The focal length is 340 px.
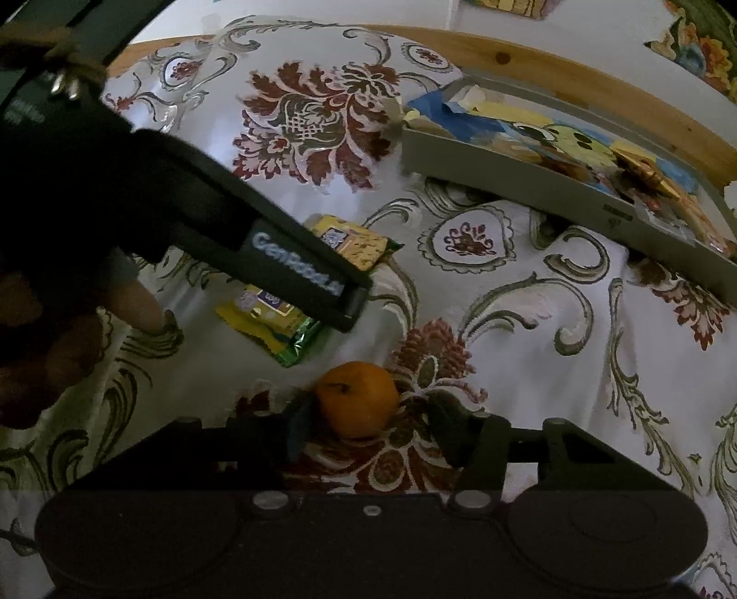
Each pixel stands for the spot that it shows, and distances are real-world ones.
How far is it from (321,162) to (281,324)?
0.148 metres

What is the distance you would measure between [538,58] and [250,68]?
1.188 feet

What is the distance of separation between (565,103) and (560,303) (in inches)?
13.73

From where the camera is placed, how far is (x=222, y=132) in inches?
8.79

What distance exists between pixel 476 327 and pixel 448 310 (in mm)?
17

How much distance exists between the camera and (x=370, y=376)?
0.146m

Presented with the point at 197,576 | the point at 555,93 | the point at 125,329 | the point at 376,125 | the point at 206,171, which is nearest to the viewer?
the point at 197,576

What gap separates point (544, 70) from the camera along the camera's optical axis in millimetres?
328

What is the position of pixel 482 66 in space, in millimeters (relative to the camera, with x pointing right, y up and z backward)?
(150, 343, -360)

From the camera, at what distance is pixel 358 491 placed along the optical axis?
13.3 cm

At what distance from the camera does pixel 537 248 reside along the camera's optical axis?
234 mm

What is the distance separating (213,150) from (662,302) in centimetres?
34.5

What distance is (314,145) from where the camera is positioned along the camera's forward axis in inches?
9.95

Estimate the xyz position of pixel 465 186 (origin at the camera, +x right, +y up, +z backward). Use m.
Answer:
(0.076, 0.107, -0.260)

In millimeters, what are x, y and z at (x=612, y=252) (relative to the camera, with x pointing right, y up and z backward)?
(164, 45, -190)

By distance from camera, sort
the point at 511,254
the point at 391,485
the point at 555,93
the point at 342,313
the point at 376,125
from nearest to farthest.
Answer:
the point at 342,313 → the point at 391,485 → the point at 511,254 → the point at 376,125 → the point at 555,93

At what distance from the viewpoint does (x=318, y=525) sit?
0.161ft

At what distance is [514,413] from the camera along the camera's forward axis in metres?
0.160

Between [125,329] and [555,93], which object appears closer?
[125,329]

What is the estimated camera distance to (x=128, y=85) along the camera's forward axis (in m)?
0.226

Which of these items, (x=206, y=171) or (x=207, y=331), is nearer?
(x=206, y=171)

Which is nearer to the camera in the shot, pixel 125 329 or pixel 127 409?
pixel 127 409

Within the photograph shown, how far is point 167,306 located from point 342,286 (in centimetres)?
12.2
